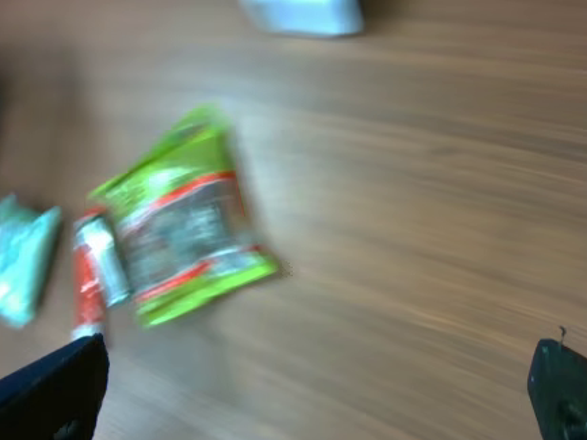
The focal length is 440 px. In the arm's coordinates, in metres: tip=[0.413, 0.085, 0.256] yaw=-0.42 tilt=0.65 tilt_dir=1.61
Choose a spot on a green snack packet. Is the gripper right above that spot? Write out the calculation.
Green snack packet: pixel (194, 255)
Where the gripper would land: (430, 291)
Gap right in the image ~ -0.198 m
Gap up in the image ~ 0.028 m
Image right, in the arm's axes = (cos(yaw), sin(yaw)) = (cos(-0.42), sin(-0.42)) = (0.913, -0.408)
Image up, in the arm's axes = (-sin(yaw), cos(yaw)) = (0.408, 0.913)
Move = gap right * image right + gap up * image up = -0.198 * (0.913, -0.408) + 0.028 * (0.408, 0.913) = (-0.169, 0.106) m
Goal = tip + move = (0.413, 0.085) + (-0.169, 0.106) = (0.244, 0.191) m
Length of the move = sqrt((-0.169)**2 + 0.106**2) = 0.199 m
Lined up (within 0.02 m)? 0.199 >= 0.02, so no
